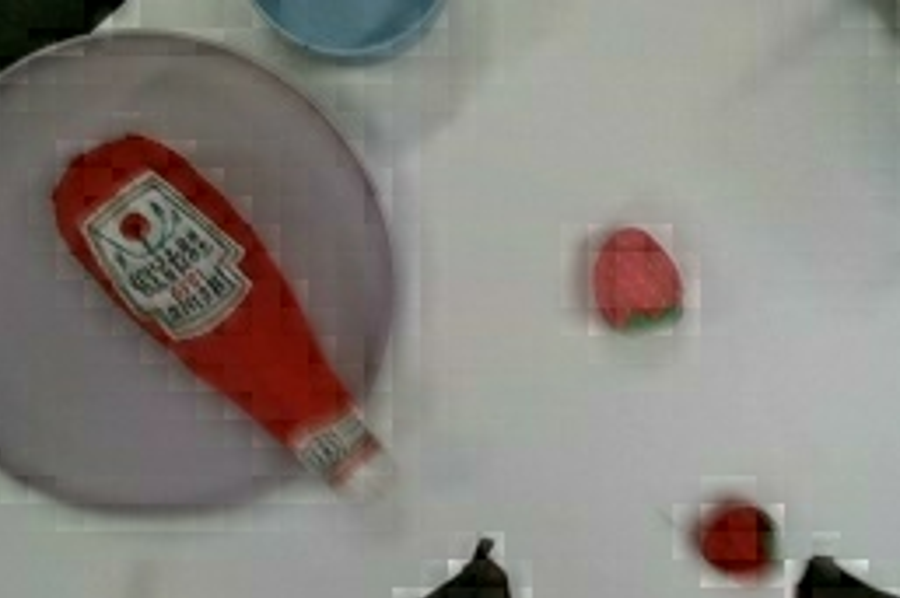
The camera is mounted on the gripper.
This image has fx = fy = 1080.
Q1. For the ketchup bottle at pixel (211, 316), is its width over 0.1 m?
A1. no

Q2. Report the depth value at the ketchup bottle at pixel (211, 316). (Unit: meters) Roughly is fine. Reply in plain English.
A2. The distance between the lens and the ketchup bottle at pixel (211, 316) is 0.51 m.

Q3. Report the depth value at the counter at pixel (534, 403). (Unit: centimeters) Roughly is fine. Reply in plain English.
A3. The camera is separated from the counter at pixel (534, 403) by 55 cm.

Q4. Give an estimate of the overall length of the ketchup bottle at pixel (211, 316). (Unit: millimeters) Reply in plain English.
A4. At full length, the ketchup bottle at pixel (211, 316) measures close to 212 mm.

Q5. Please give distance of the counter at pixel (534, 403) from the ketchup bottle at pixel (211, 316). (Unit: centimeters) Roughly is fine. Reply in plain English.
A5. Going straight from the counter at pixel (534, 403) to the ketchup bottle at pixel (211, 316) covers 17 cm.

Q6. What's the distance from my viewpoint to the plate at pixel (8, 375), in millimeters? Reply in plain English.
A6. The distance between the lens and the plate at pixel (8, 375) is 544 mm.

